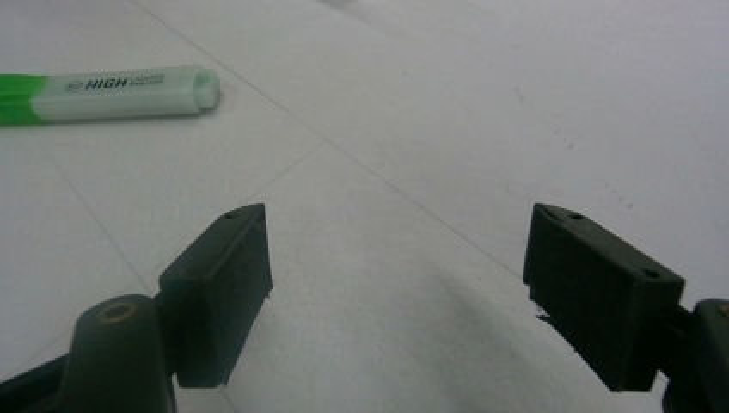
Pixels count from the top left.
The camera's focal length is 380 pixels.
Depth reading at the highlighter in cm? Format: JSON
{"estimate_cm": 17.2}

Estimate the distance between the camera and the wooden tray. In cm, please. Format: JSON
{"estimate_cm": null}

